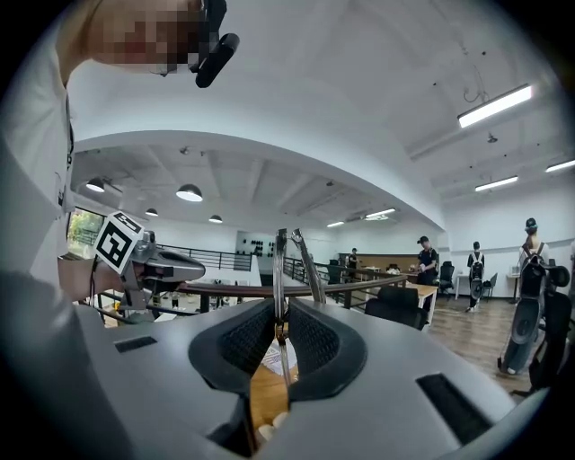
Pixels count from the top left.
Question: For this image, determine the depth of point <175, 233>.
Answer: 544.7 cm.

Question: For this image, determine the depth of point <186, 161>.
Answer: 316.2 cm.

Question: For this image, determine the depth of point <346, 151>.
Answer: 139.5 cm.

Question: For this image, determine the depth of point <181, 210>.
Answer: 550.4 cm.

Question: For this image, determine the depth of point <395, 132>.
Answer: 188.9 cm.

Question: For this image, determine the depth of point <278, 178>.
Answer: 418.8 cm.

